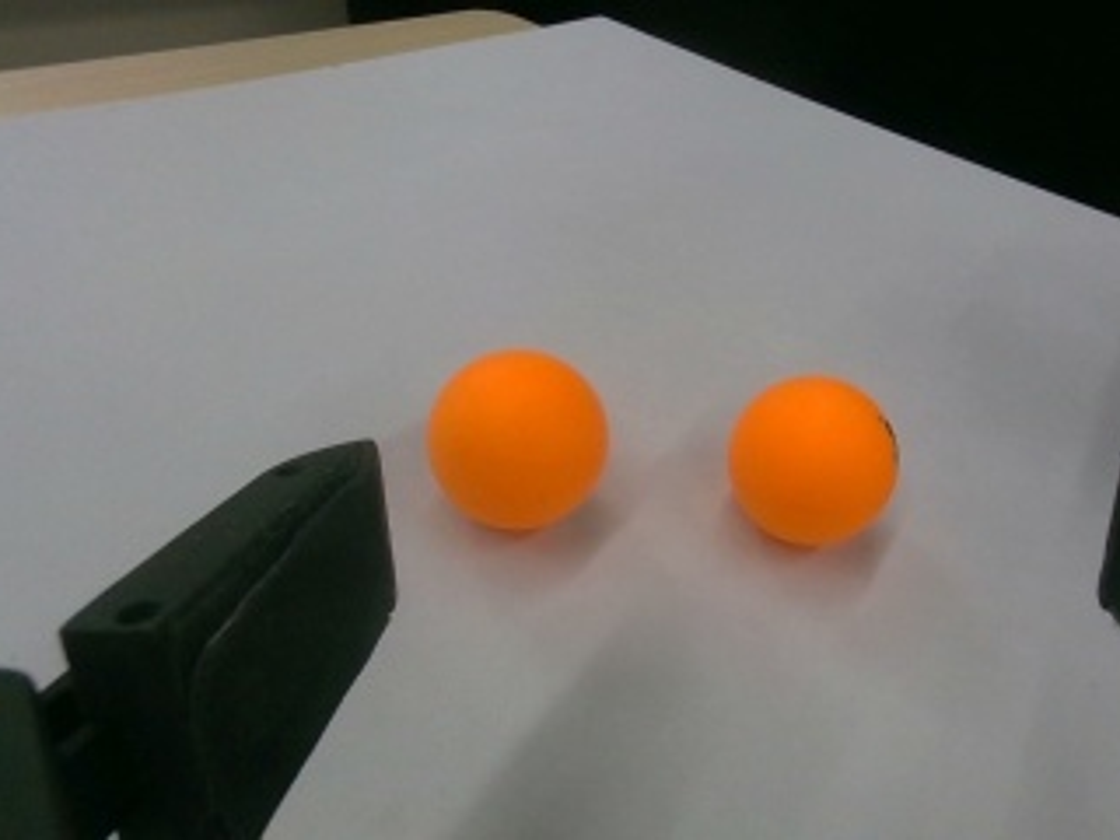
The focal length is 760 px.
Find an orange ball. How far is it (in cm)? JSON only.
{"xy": [516, 428], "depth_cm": 15.5}
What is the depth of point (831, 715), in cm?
15.6
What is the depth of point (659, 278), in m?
0.270
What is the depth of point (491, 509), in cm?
16.0
